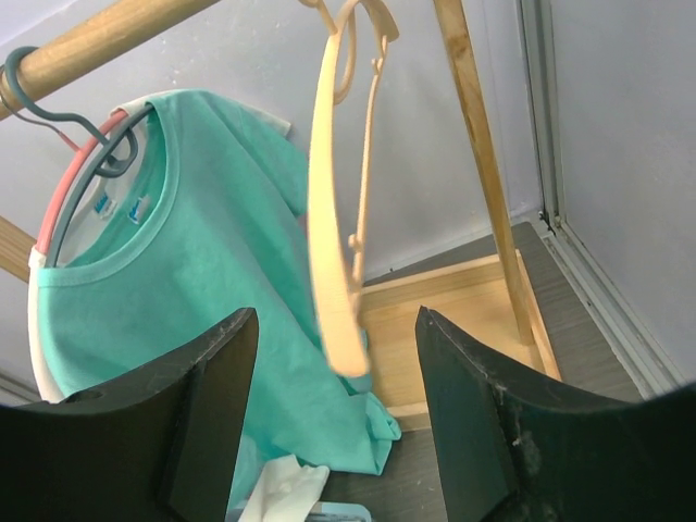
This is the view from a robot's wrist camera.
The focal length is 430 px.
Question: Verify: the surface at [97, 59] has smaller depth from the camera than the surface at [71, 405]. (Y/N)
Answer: N

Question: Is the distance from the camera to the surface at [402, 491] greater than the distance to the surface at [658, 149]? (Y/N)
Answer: Y

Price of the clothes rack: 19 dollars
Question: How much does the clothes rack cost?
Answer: The clothes rack costs 19 dollars.

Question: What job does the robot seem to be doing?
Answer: Handling clothes hangers on a rack

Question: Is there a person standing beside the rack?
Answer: No, there is no person in view.

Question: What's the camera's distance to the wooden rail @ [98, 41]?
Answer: 29.5 cm

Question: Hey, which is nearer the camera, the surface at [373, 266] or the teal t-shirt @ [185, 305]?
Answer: The teal t-shirt @ [185, 305]

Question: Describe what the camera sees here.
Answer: A wooden clothes rack stands against pale grey walls, with a wooden shelf at its base and a dark grey floor below. Clothes, including a teal top and something white, hang on the left next to an empty wooden hanger. Two dark gripper fingers reach in from the bottom of the view.

